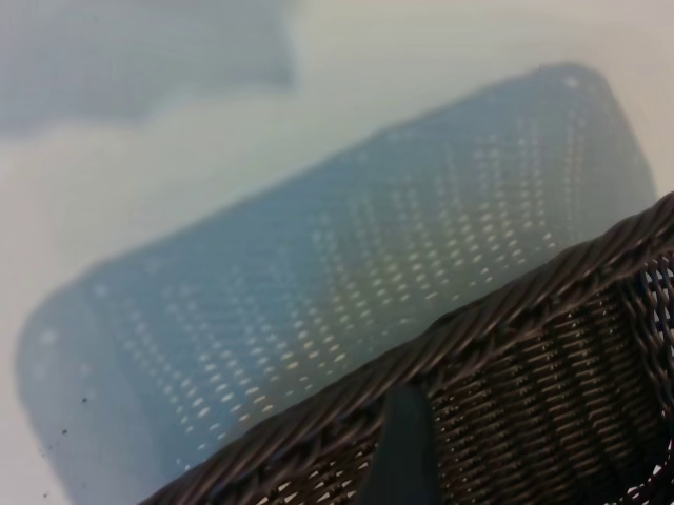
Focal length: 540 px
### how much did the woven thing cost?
Can't tell its price from a photo.

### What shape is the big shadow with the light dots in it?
Roughly a rounded rectangle

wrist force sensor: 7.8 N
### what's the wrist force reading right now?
The wrist force sensor reads 7.8 N.

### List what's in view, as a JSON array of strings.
["dark brown woven basket", "pale surface", "shadow with small light spots", "blurry dark shape in front of the basket", "small dark specks"]

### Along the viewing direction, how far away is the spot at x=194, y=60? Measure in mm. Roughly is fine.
around 305 mm

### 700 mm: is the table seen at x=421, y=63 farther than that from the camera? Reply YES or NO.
NO

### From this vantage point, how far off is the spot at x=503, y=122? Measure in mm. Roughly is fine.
around 351 mm

